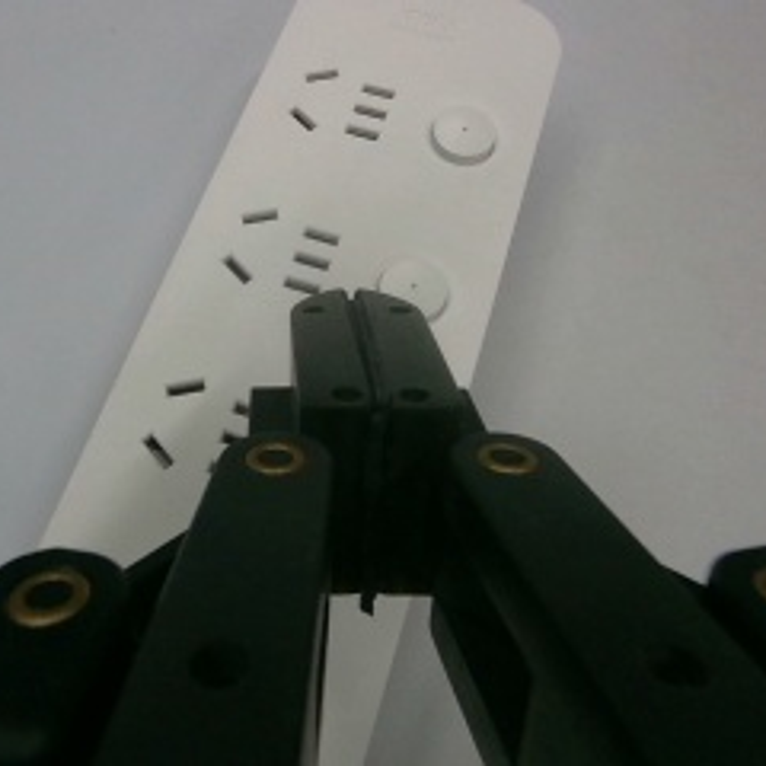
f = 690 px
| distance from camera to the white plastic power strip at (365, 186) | 15 centimeters |
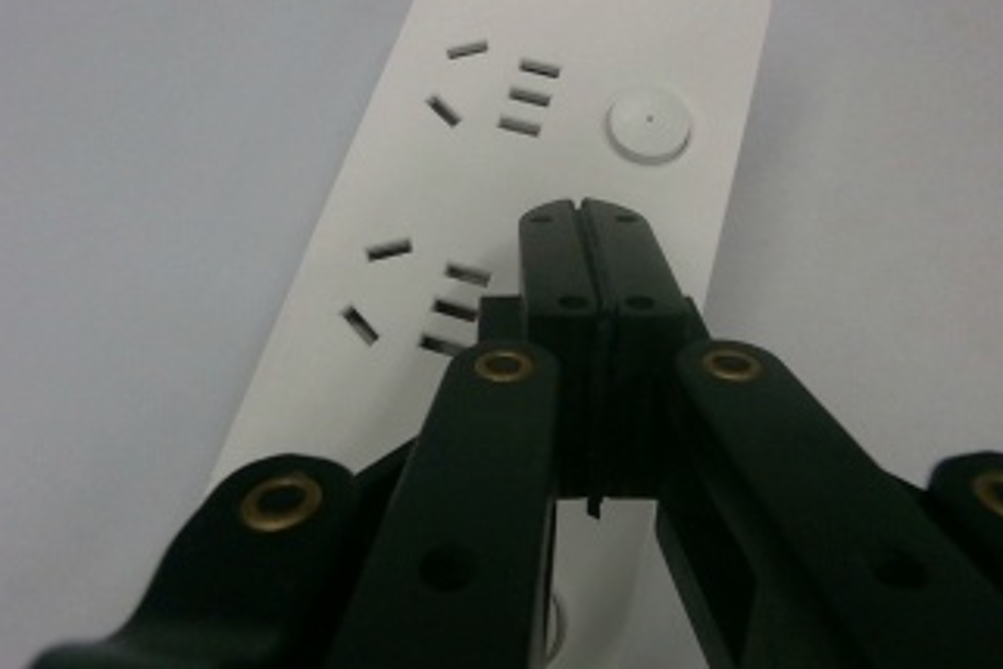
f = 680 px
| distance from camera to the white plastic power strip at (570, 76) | 13 centimeters |
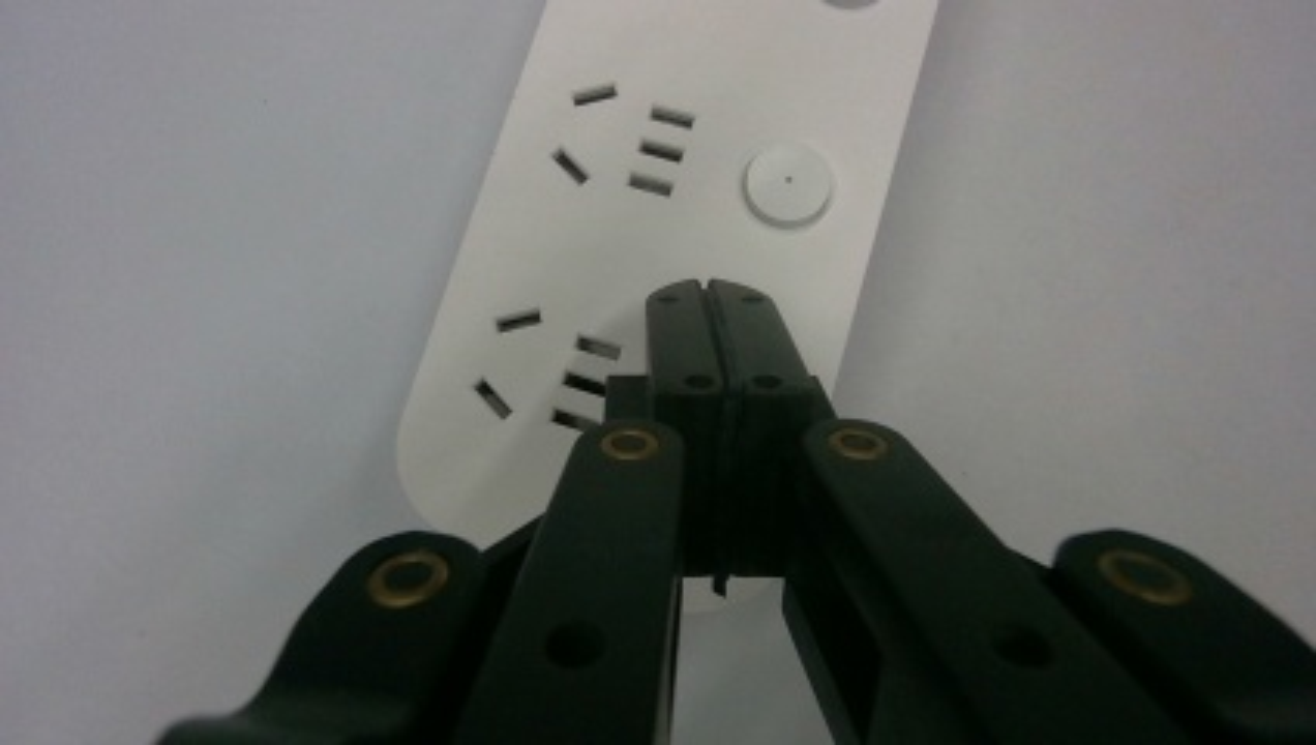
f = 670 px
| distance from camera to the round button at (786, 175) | 11 centimeters |
